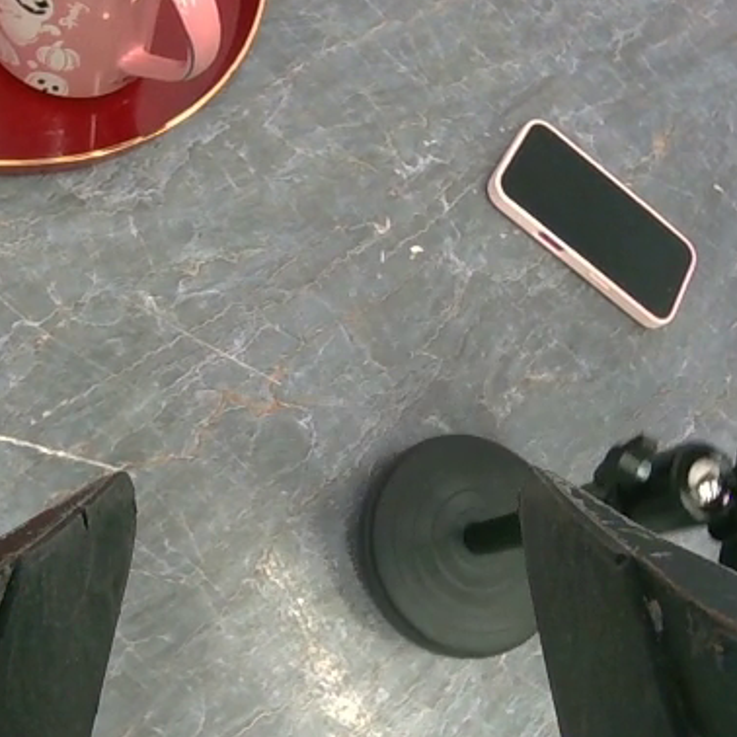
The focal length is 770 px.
The phone length, in cm? Digits only. Answer: 15
